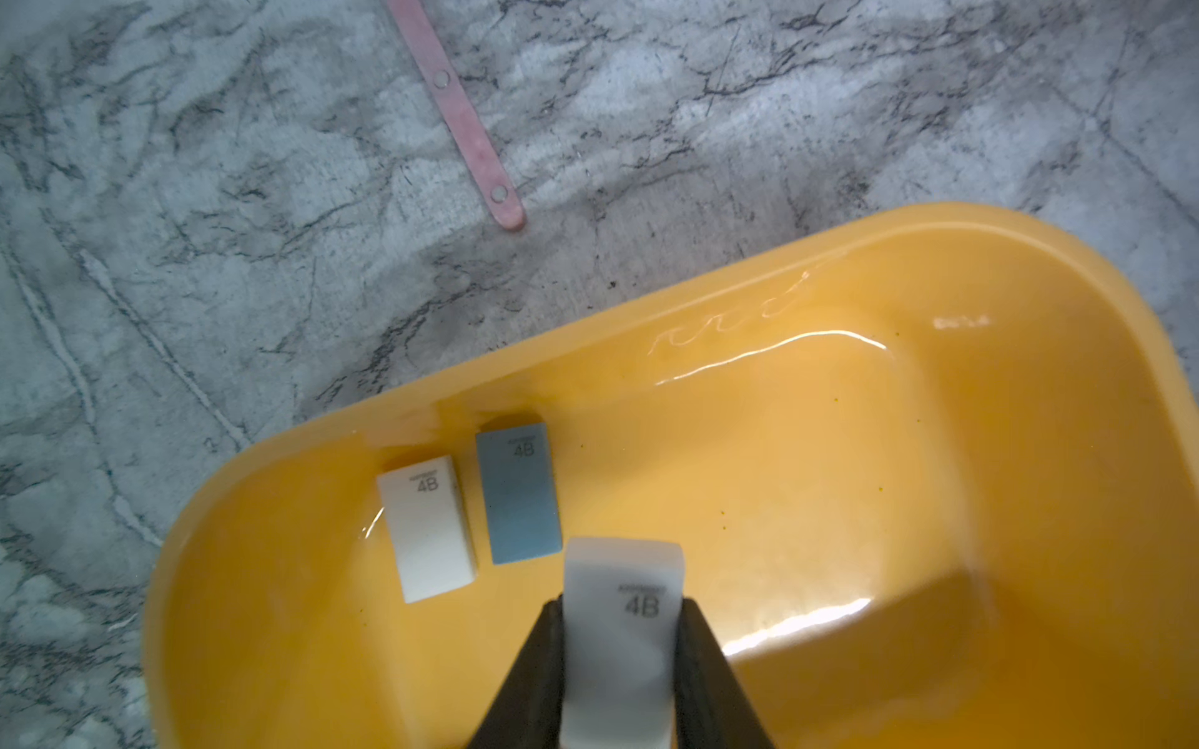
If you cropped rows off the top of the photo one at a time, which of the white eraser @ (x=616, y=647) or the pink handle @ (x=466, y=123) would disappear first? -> the pink handle
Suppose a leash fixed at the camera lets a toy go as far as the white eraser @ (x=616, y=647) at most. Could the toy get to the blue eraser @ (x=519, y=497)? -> no
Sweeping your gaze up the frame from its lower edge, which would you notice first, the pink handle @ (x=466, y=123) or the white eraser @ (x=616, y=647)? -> the white eraser
